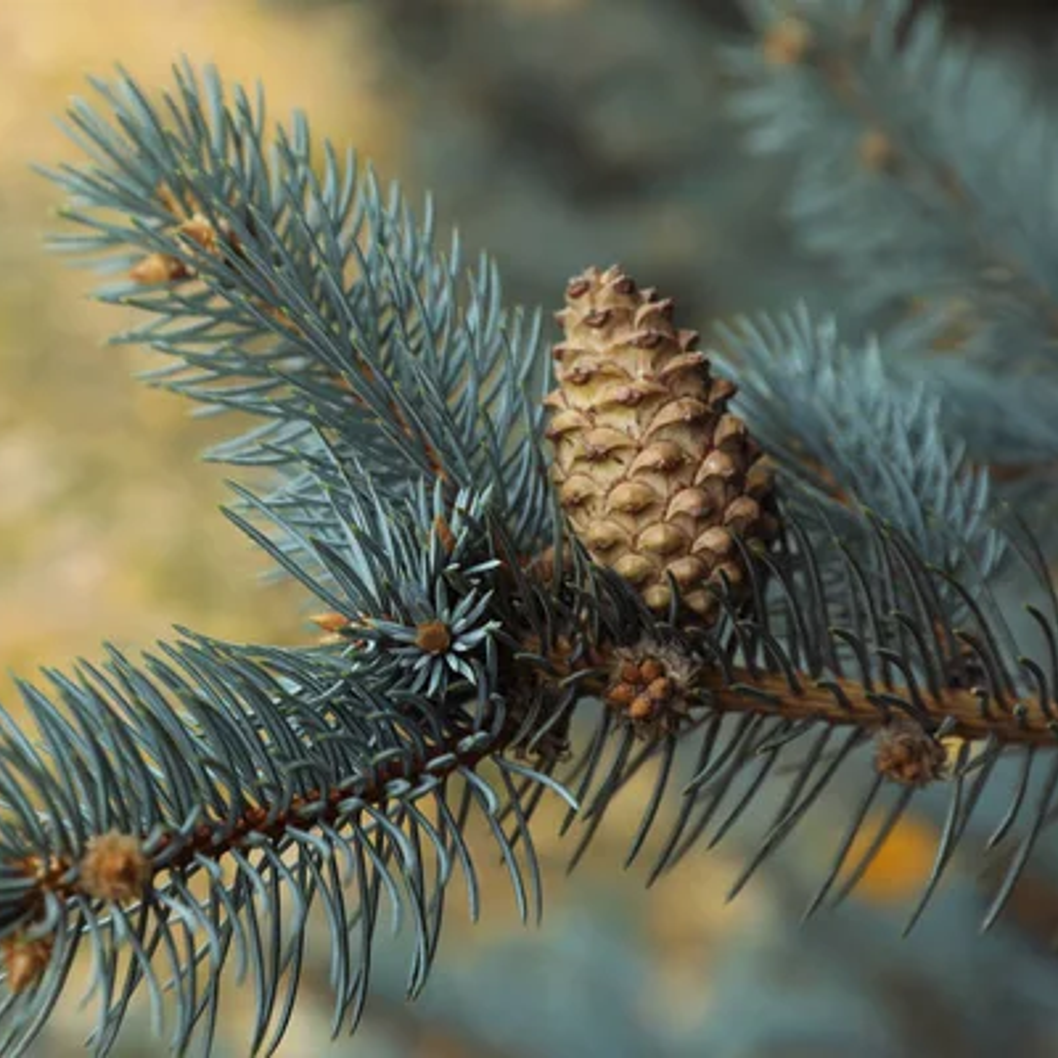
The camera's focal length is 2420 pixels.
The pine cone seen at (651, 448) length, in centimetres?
6.5 centimeters.
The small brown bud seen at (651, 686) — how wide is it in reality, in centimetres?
1.6 centimeters.
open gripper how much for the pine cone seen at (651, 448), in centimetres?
3.4 centimeters.
